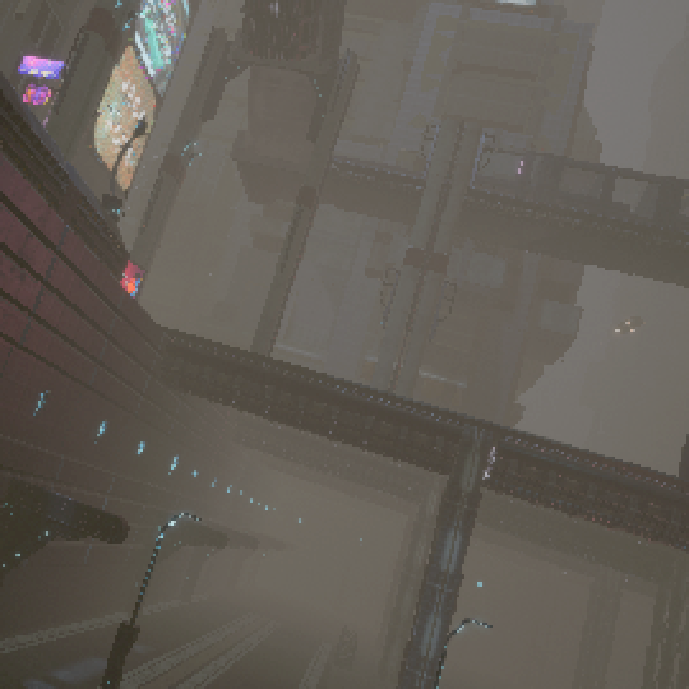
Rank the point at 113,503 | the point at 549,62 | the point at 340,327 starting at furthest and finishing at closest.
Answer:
the point at 549,62, the point at 340,327, the point at 113,503

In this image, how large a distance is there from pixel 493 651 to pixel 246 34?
220ft

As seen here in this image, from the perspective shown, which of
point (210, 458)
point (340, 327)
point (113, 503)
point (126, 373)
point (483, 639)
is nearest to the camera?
point (126, 373)

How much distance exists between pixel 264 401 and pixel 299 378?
1.72m

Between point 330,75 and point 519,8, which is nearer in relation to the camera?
point 330,75

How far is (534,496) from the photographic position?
3323cm

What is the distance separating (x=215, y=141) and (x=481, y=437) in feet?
171

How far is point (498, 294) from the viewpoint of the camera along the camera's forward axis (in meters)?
57.6

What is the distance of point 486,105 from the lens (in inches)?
2474

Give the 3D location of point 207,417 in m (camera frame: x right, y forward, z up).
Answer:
(-7.69, 45.27, -3.95)

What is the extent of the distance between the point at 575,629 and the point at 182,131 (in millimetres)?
66203

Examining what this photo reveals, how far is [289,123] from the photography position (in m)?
47.1

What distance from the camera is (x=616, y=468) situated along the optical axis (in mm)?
32533

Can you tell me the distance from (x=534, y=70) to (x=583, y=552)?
3395 centimetres

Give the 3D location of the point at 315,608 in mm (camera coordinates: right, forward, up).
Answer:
(-3523, 81773, -24629)

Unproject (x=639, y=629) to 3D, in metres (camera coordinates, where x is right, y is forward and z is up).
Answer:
(25.97, 87.80, -25.82)

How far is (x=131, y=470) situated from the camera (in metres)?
34.5

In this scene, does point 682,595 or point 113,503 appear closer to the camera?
point 113,503

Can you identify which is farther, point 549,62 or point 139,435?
point 549,62

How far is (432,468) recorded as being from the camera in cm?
3355

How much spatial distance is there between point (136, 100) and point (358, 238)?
72.8ft

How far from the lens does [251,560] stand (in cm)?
8126

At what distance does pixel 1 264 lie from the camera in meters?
18.4
